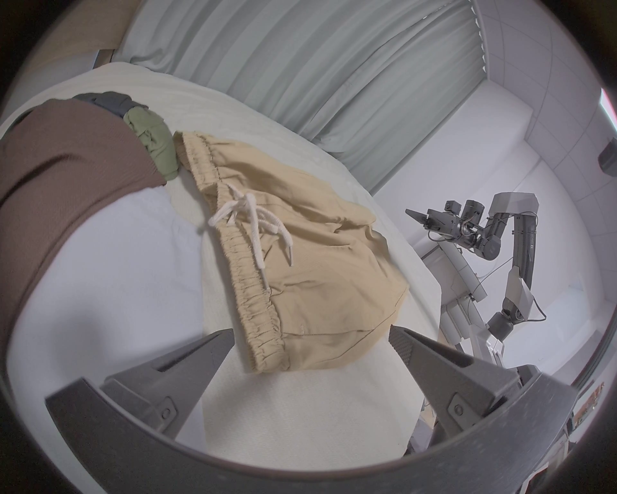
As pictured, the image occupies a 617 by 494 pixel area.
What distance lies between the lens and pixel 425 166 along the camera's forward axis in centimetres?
169.7

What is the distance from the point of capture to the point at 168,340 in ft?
0.216

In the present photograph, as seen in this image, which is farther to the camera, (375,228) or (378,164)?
(378,164)

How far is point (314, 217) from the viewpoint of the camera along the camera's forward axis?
10.08 inches

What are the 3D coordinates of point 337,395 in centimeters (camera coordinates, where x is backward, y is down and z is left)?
(-12.2, 13.9, -2.8)

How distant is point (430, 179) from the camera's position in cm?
169.8

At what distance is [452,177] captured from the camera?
1535 millimetres

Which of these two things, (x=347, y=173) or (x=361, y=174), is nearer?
(x=347, y=173)

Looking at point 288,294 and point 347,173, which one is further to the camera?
point 347,173

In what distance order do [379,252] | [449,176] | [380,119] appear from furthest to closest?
[449,176], [380,119], [379,252]

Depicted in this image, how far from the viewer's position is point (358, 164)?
167.9 cm

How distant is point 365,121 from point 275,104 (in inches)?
32.29

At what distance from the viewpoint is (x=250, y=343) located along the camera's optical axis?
0.106m

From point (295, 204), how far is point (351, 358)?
0.674 feet

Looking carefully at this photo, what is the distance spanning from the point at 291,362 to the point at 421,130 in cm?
240.3

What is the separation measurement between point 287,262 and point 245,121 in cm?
61.7

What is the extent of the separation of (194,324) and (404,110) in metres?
2.057

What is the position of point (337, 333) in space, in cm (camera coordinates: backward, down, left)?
(-16.0, 8.9, -3.0)

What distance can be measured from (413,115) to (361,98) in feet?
2.464

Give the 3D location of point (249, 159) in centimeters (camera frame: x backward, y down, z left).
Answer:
(-18.9, -11.2, 7.5)

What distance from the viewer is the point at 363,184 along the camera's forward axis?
1976 millimetres

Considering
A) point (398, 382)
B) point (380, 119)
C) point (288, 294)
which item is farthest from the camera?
point (380, 119)

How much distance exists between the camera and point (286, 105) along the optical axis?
0.957 m
